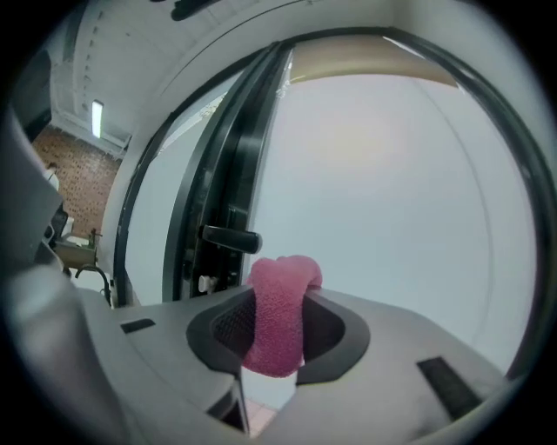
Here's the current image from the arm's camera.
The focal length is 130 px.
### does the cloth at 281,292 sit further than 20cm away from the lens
no

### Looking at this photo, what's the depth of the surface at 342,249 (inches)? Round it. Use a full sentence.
The range from the camera to the surface at 342,249 is 6in.

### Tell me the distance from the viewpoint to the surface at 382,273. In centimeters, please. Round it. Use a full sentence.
Looking through the camera, the surface at 382,273 is about 13cm away.

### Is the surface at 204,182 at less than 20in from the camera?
yes

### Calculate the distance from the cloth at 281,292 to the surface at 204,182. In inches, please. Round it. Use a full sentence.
The vector from the cloth at 281,292 to the surface at 204,182 has a length of 9in.

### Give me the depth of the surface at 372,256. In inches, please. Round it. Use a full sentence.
The surface at 372,256 has a depth from the camera of 6in.

